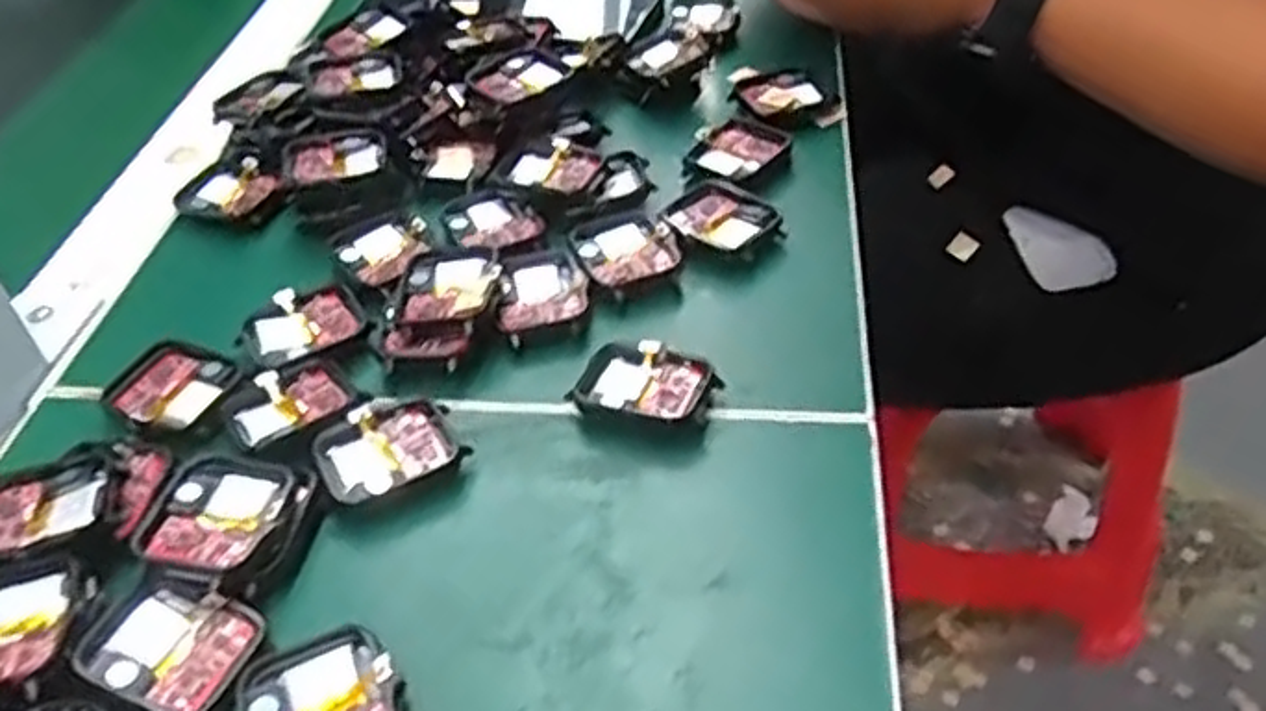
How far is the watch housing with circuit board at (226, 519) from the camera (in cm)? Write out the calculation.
Endpoints: (162, 493), (307, 547)
Actual size ~ 4.7 cm
Size in the image = sqrt((307 - 162)**2 + (547 - 493)**2) = 155 px
Focal length ~ 1040 px
Distance = focal length * actual size / size in the image = 1040 * 4.7 / 155 = 31.5 cm
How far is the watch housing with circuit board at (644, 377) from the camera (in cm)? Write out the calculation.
Endpoints: (583, 371), (724, 388)
Actual size ~ 4.8 cm
Size in the image = sqrt((724 - 583)**2 + (388 - 371)**2) = 142 px
Distance = focal length * actual size / size in the image = 1040 * 4.8 / 142 = 35.2 cm
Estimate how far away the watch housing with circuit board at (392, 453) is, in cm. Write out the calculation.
Endpoints: (321, 482), (446, 418)
Actual size ~ 4.6 cm
Size in the image = sqrt((446 - 321)**2 + (482 - 418)**2) = 140 px
Distance = focal length * actual size / size in the image = 1040 * 4.6 / 140 = 34.2 cm
